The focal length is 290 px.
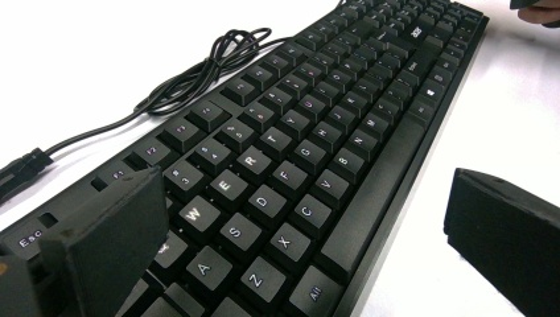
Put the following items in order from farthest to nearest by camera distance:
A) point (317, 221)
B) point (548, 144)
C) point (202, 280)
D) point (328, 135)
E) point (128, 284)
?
point (548, 144) > point (328, 135) > point (317, 221) > point (202, 280) > point (128, 284)

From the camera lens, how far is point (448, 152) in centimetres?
19.5

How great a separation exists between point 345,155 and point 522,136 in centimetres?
15.9

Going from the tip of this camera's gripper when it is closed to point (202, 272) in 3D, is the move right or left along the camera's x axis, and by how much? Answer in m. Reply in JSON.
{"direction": "left", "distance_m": 0.039}

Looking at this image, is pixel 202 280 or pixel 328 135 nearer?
pixel 202 280

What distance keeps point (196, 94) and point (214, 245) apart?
4.31 inches

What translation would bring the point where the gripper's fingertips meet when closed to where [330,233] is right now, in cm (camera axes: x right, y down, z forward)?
(1.3, 2.6, 1.6)

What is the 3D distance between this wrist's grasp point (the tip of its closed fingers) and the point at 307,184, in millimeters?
32

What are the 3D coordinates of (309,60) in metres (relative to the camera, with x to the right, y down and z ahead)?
(0.021, -0.072, 0.208)

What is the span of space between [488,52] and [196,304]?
34.2 centimetres

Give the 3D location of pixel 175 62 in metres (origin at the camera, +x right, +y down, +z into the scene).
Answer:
(-0.082, -0.074, 0.222)

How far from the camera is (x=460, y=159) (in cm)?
19.2

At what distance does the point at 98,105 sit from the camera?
0.184m

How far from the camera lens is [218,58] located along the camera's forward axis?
0.215 metres

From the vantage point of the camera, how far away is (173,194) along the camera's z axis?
13.2 cm

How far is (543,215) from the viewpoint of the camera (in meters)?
0.059

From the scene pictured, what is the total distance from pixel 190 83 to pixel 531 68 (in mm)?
320

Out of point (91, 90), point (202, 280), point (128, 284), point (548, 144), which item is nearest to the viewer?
point (128, 284)

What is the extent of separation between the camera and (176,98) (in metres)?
0.184

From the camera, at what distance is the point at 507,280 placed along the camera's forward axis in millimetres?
65

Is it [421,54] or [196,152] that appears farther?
[421,54]

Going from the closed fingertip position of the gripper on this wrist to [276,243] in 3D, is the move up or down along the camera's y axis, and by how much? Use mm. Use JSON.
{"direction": "down", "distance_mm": 29}

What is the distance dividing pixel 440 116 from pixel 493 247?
0.489 ft

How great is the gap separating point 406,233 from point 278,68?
0.425 feet

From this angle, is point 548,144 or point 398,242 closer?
point 398,242

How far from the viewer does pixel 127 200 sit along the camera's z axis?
0.069m

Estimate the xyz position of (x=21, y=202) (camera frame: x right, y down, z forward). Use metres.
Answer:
(-0.125, 0.021, 0.138)
